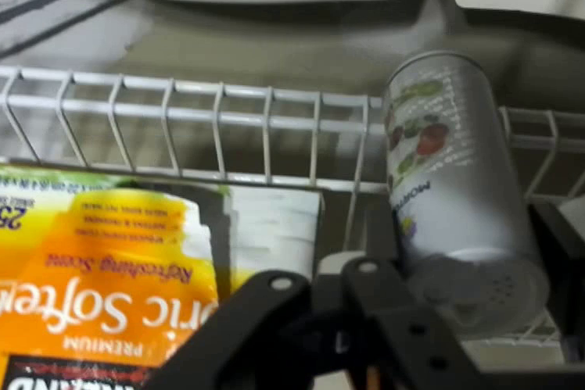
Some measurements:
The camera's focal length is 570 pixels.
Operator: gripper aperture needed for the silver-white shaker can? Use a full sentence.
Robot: The width across the silver-white shaker can works out to 37mm.
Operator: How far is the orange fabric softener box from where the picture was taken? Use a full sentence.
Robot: In camera coordinates, the orange fabric softener box has a depth of 248mm.
